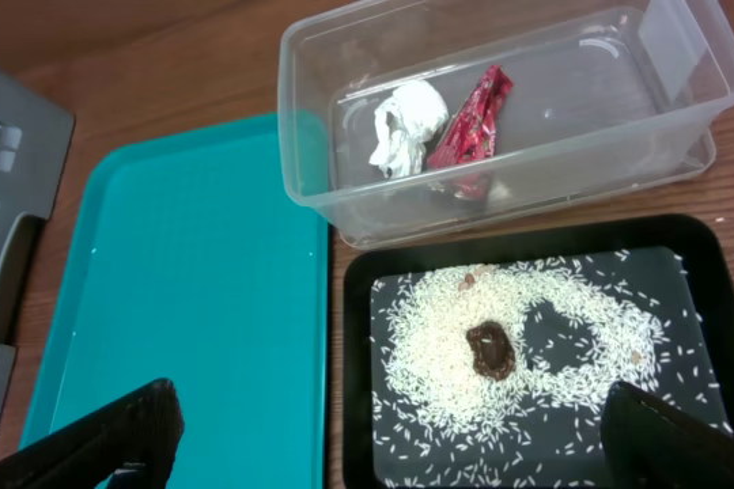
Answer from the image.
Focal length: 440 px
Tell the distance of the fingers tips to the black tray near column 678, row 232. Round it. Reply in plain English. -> Distance from the claw tips to the black tray near column 678, row 232 is estimated at 31 cm.
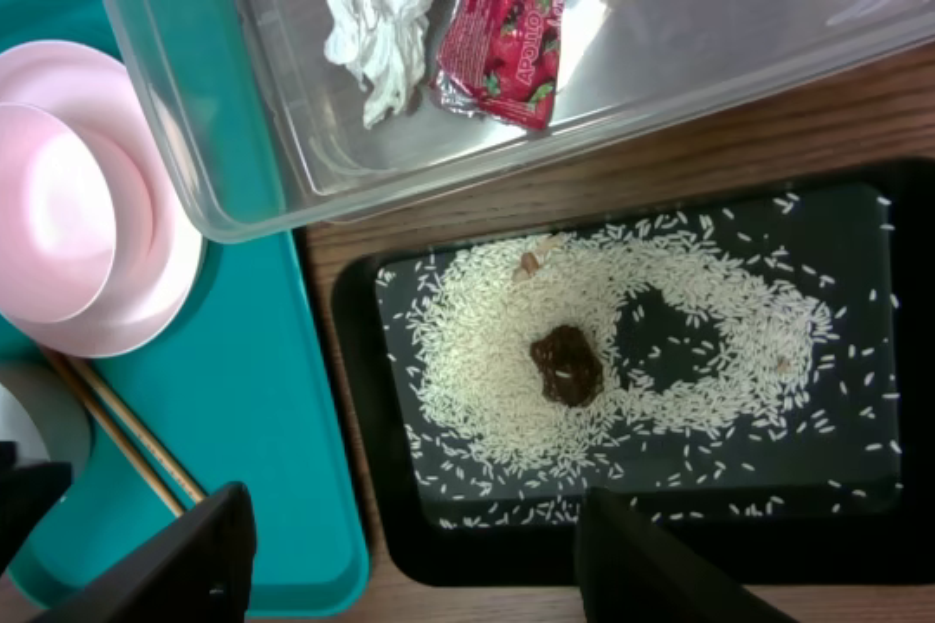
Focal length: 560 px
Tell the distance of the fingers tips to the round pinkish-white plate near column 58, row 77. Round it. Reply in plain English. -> Distance from the claw tips to the round pinkish-white plate near column 58, row 77 is estimated at 36 cm.
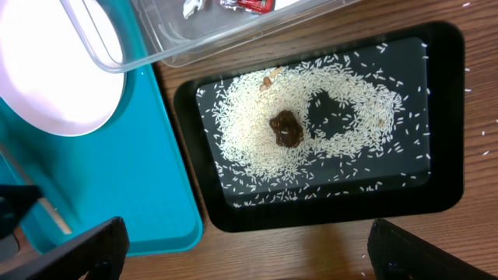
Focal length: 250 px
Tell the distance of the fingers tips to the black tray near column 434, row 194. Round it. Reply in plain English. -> Distance from the claw tips to the black tray near column 434, row 194 is estimated at 28 cm.
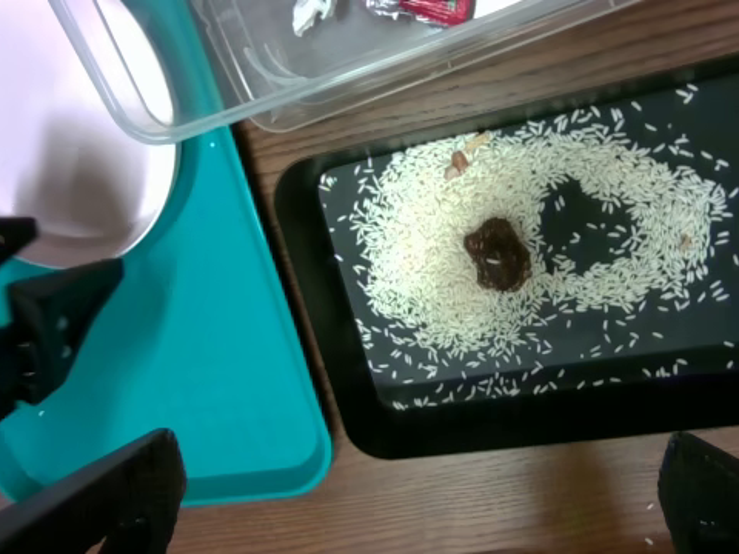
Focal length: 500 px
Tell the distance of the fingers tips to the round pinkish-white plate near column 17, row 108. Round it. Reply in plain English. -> Distance from the claw tips to the round pinkish-white plate near column 17, row 108 is estimated at 36 cm.
